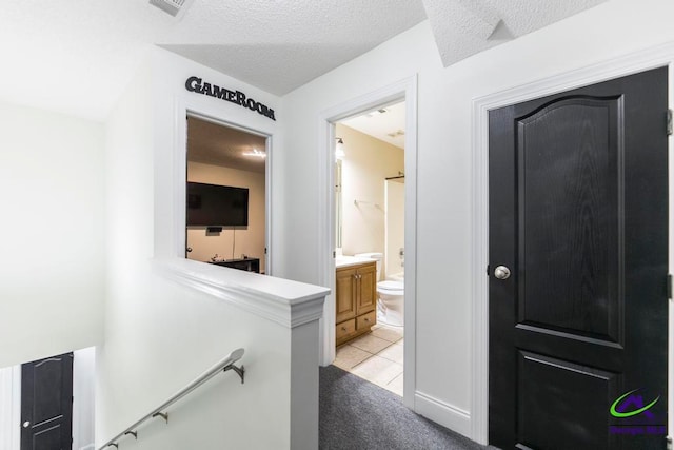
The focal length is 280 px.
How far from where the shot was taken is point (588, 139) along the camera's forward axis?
4.30 ft

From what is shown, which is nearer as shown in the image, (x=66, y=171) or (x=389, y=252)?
(x=66, y=171)

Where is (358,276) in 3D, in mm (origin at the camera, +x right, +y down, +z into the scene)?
(235, 563, 3037)

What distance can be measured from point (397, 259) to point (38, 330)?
15.2 ft

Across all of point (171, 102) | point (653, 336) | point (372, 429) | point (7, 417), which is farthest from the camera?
point (7, 417)

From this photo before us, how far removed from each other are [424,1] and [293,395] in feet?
6.15

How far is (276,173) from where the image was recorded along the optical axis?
2.76m

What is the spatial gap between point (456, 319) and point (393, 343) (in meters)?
1.51

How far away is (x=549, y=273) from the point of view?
1.41 m

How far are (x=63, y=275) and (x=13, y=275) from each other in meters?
0.38

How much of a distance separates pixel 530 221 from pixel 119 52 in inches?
120

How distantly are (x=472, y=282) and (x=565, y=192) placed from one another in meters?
0.65

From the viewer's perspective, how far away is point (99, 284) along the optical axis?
135 inches

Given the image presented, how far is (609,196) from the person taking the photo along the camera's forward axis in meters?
1.27

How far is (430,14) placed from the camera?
149 centimetres

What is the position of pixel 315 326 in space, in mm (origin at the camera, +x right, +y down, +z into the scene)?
(-75, 351, 968)

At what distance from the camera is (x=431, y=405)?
177 cm

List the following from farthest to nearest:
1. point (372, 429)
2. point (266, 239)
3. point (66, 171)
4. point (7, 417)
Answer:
point (7, 417) > point (66, 171) > point (266, 239) > point (372, 429)

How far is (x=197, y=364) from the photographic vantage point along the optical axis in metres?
1.43

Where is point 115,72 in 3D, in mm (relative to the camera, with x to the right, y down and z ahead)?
(-1918, -1321, 2410)

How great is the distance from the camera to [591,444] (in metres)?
1.30

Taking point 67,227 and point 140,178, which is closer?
point 140,178
